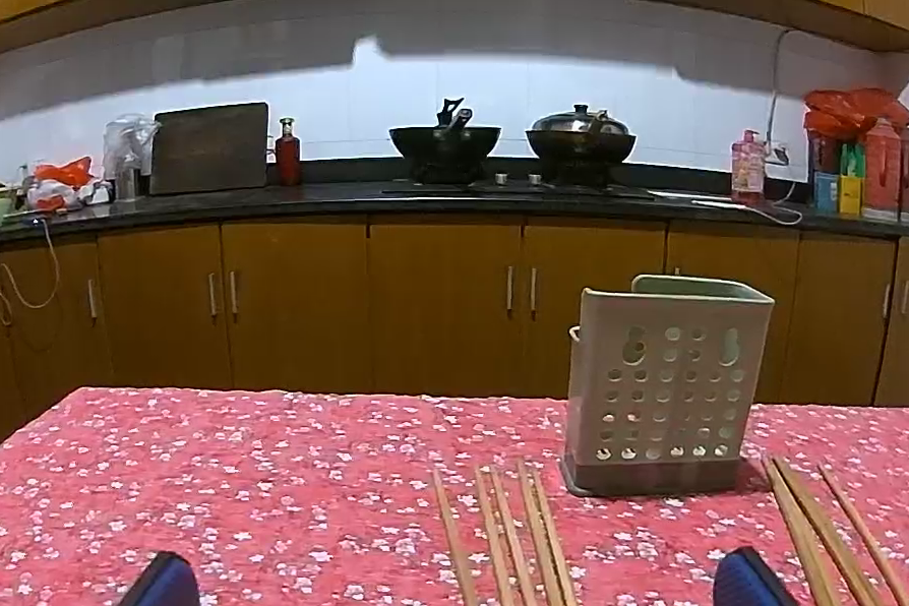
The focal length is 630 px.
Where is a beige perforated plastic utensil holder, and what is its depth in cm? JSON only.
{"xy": [666, 352], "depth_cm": 38.7}
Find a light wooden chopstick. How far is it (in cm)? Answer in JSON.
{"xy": [531, 490], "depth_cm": 41.6}
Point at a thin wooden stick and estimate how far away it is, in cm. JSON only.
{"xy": [451, 531], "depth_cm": 37.0}
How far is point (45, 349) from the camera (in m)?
1.522
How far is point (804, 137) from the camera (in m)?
1.935
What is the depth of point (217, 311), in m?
1.518
